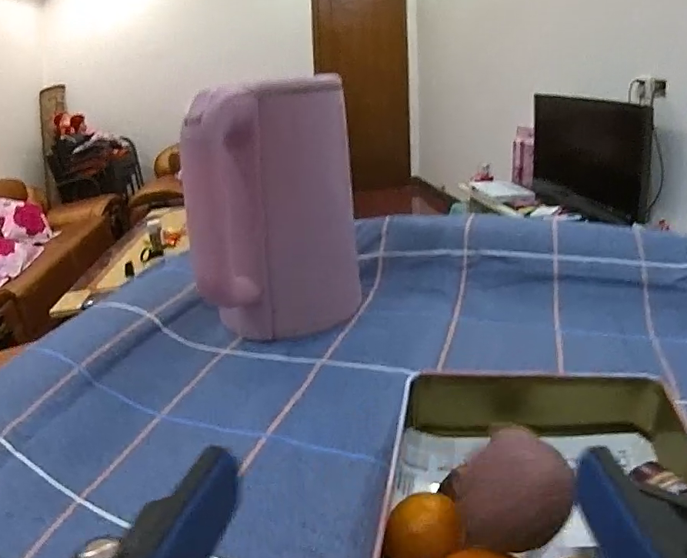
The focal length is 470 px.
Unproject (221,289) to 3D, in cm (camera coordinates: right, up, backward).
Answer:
(-8.9, -0.6, -33.6)

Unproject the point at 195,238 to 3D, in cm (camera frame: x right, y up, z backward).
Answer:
(-10.4, 2.9, -31.6)

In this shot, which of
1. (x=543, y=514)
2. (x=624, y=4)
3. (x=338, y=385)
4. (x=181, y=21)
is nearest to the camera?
(x=543, y=514)

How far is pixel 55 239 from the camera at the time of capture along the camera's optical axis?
8.362 ft

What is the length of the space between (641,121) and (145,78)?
12.942 ft

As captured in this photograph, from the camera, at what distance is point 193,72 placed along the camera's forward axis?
3.828 metres

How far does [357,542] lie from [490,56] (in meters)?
3.092

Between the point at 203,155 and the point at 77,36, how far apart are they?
15.032ft

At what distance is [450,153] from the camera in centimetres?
363.6

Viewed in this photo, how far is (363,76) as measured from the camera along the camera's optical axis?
4137 mm

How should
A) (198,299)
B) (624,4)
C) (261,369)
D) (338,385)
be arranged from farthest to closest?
(624,4), (198,299), (261,369), (338,385)

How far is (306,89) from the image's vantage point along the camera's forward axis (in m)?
0.345

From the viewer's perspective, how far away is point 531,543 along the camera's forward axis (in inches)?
5.77

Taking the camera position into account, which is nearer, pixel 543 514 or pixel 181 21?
pixel 543 514

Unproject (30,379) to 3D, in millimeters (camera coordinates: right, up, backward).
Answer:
(-250, -70, -305)

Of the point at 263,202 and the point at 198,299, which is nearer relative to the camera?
the point at 263,202

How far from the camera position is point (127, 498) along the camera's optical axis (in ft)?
0.756

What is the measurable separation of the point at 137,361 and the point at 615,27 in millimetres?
2055

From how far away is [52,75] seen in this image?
3538 mm

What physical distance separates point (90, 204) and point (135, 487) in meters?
3.492

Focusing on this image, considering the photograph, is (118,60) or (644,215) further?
(118,60)

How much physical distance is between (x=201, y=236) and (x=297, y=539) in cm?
20.5

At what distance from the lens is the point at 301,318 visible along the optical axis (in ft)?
1.309
